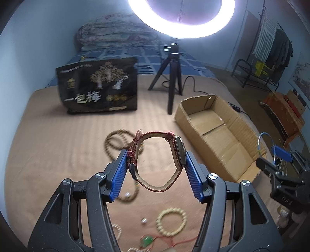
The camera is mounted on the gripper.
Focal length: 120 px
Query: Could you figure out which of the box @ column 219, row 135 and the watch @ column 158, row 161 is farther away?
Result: box
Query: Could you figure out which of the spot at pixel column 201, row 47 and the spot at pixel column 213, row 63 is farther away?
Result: spot at pixel column 213, row 63
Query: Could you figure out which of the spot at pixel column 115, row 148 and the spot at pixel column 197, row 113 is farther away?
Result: spot at pixel column 197, row 113
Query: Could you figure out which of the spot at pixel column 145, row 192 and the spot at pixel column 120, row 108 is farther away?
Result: spot at pixel column 120, row 108
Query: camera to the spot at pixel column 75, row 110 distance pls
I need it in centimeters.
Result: 30.1
